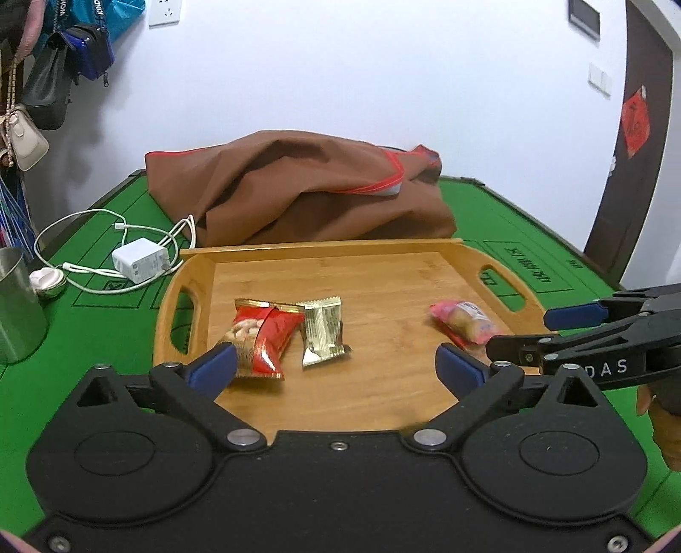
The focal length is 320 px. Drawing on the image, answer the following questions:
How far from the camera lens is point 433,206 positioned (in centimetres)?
41.6

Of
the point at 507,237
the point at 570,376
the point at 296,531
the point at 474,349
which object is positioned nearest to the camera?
the point at 296,531

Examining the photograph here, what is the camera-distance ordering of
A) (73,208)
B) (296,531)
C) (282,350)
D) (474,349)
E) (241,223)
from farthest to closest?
1. (73,208)
2. (241,223)
3. (474,349)
4. (282,350)
5. (296,531)

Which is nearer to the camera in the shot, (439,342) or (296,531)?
(296,531)

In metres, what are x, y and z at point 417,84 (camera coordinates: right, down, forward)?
(0.216, -0.501, 0.747)

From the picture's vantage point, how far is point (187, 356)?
21.8 cm

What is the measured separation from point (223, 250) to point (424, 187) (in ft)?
1.095

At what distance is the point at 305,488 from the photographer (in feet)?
0.150

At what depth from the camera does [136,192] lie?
593mm

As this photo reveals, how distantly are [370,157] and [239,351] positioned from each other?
1.095ft

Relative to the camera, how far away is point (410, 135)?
0.821 m

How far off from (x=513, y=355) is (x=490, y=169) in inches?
36.24

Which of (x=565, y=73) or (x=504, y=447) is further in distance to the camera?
(x=565, y=73)

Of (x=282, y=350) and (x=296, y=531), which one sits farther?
(x=282, y=350)

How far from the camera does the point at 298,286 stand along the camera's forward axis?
13.23 inches

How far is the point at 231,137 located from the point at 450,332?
0.717m

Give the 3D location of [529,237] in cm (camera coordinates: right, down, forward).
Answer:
(39.7, -6.4, 57.3)

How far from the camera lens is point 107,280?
0.320 m

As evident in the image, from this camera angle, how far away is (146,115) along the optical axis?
65.6 centimetres

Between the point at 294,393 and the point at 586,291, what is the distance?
482 mm

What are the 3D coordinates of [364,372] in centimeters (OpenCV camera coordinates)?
(2.0, 8.3, 24.3)

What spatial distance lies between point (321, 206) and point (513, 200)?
89.4 cm

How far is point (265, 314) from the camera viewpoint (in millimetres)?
237
